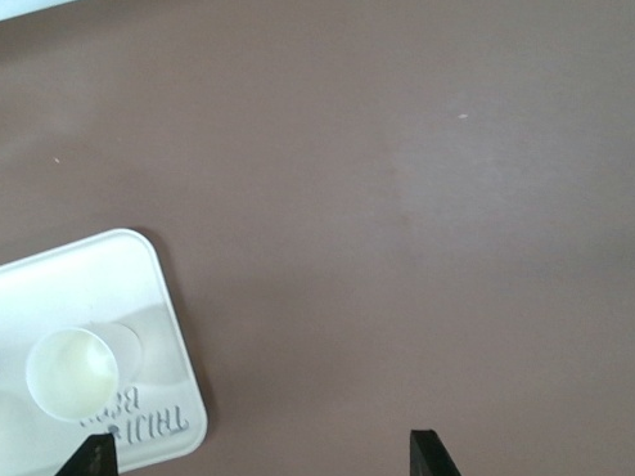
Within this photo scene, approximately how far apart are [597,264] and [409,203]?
0.584 ft

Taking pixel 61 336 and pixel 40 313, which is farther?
pixel 40 313

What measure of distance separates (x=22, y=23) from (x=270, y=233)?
312 mm

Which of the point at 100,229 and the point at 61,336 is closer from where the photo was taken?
the point at 61,336

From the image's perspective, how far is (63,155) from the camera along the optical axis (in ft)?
1.532

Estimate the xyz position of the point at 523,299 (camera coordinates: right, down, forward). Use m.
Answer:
(0.188, 0.056, 0.459)

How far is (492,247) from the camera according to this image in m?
0.460

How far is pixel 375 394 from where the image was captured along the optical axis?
1.513 feet

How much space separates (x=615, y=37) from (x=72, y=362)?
559 mm

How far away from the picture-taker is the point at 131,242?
0.462 metres

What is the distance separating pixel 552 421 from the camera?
458mm

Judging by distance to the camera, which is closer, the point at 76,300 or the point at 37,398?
the point at 37,398

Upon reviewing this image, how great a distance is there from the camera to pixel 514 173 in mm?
460

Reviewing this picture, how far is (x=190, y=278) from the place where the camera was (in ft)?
1.526

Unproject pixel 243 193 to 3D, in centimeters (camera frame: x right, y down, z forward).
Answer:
(-6.9, -4.1, 46.4)

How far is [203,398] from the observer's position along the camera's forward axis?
46.5 cm

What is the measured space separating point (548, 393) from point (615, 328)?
8.4 cm

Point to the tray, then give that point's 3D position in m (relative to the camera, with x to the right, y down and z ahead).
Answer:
(158, 272), at (-0.149, 0.032, 0.458)
